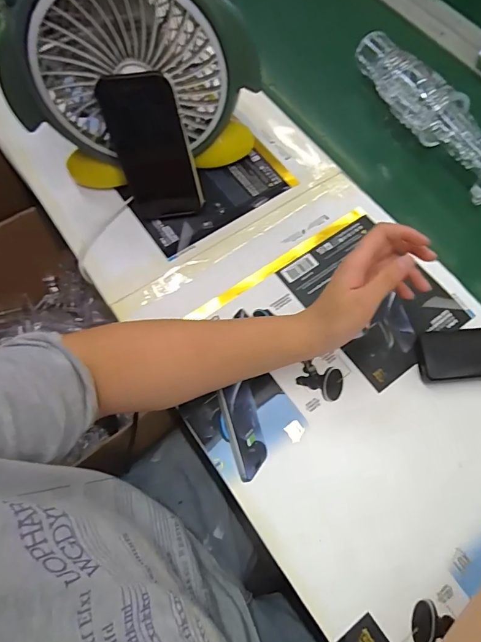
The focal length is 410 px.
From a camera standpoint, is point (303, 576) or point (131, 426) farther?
point (131, 426)

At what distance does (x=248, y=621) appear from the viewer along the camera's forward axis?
0.45m

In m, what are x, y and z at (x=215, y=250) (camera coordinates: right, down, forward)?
(-0.022, -0.081, 0.514)

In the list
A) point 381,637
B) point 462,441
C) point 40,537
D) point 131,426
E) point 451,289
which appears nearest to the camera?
point 40,537

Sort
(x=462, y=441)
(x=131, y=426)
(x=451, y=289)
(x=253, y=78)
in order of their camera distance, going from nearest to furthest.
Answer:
(x=462, y=441) → (x=451, y=289) → (x=253, y=78) → (x=131, y=426)

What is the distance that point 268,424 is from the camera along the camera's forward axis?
0.41 m

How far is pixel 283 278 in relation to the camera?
1.589ft

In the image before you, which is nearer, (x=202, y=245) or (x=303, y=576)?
(x=303, y=576)

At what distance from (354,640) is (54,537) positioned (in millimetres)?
254

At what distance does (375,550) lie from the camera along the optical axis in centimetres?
34.5

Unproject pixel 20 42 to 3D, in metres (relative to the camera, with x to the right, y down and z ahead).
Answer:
(-0.197, -0.257, 0.440)

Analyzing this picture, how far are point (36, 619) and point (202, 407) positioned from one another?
0.704 feet

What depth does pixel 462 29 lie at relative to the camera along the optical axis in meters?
0.63

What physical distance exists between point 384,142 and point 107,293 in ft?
1.46

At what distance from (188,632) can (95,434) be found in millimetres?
399

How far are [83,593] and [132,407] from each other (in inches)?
6.89

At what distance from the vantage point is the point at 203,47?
17.55 inches

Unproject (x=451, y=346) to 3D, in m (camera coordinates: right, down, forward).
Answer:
(0.228, 0.029, 0.407)

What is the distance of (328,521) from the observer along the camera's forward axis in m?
0.36

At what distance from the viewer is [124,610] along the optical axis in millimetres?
273

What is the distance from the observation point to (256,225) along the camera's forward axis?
1.719 feet

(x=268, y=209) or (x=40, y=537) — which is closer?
(x=40, y=537)

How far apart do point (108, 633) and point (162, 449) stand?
318mm
